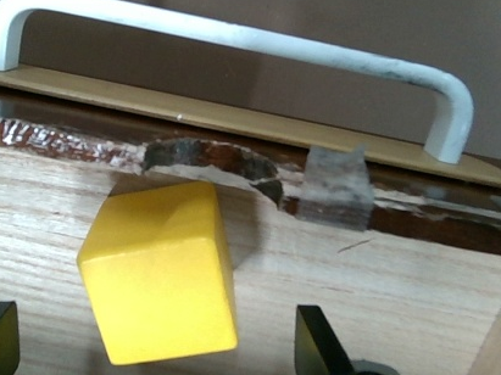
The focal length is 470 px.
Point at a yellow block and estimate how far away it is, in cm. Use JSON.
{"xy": [155, 264], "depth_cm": 16.1}
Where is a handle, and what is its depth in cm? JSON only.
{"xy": [452, 121], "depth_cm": 15.9}
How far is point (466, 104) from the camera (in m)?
0.157
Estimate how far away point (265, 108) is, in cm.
31.8
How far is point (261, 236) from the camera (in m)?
0.214
